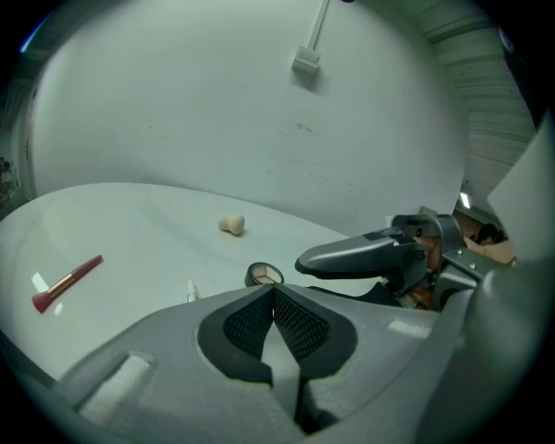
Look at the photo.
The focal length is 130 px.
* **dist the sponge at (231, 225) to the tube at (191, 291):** 5.5 in
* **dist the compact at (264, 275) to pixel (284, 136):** 17.6 in
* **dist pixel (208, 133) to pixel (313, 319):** 21.4 in
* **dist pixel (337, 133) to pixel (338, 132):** 0.2 in
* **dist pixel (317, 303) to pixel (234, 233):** 8.4 in
